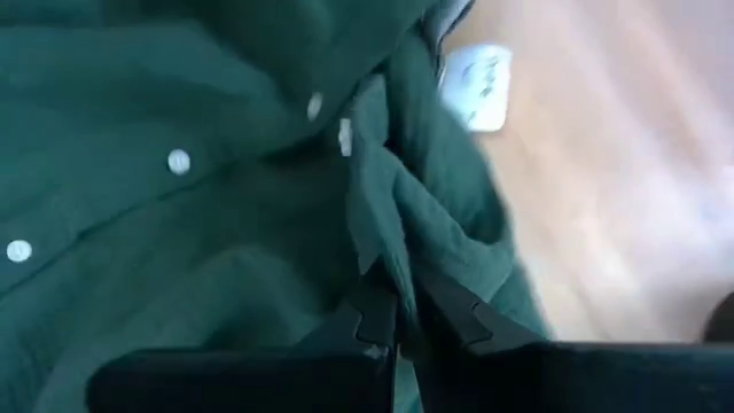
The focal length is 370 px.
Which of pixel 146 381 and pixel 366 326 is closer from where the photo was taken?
pixel 146 381

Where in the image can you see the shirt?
[400,248]

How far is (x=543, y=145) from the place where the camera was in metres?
0.21

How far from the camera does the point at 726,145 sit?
19.8 centimetres

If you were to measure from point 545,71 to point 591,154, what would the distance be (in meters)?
0.05

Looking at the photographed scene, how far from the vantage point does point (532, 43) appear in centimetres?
21.4

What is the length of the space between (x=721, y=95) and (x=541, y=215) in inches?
4.62

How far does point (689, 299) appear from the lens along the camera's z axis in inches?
7.59

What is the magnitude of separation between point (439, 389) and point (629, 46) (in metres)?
0.23

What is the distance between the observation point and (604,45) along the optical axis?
21.0cm

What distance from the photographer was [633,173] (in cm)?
20.2

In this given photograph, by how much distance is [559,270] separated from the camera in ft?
0.66

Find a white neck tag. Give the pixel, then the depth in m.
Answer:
(476,85), 0.213 m

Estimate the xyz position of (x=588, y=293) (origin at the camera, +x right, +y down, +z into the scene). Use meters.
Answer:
(0.119, 0.046, 0.198)

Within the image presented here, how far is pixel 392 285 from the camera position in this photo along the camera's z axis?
8.0 cm

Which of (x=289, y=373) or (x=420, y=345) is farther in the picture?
(x=420, y=345)

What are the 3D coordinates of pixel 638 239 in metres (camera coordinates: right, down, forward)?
(0.146, 0.017, 0.198)

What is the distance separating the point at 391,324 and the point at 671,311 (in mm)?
205

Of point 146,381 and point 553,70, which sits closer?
point 146,381
